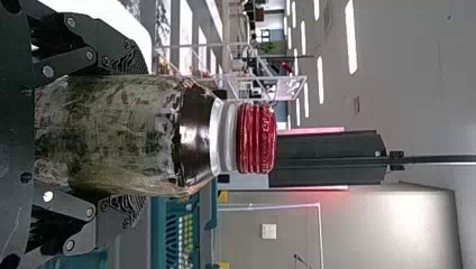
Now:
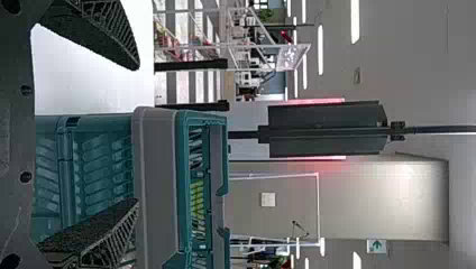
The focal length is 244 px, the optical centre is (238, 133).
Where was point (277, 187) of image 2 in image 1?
[278, 218]
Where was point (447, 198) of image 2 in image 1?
[457, 232]
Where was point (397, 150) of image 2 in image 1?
[402, 179]
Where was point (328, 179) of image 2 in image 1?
[330, 210]
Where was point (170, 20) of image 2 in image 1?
[174, 54]
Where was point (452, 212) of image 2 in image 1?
[465, 247]
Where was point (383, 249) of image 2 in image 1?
out of view
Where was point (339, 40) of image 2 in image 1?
[338, 71]
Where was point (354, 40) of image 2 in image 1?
[352, 72]
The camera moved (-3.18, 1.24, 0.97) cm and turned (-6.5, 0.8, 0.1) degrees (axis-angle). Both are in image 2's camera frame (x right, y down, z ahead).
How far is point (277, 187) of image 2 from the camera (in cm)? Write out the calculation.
Same point in image 1: (278, 218)
Lens distortion: small
Corrected for the turn = (278, 218) rotated by (6.5, -0.8, -0.1) degrees = (273, 188)
Parallax in x = 273 - 277 = -4 px, too small to triangulate
Depth ≈ 226.3 cm
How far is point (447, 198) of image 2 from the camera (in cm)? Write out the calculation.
Same point in image 1: (457, 232)
Lens distortion: small
Corrected for the turn = (457, 232) rotated by (6.5, -0.8, -0.1) degrees = (443, 200)
Parallax in x = 443 - 447 = -4 px, too small to triangulate
Depth ≈ 209.5 cm
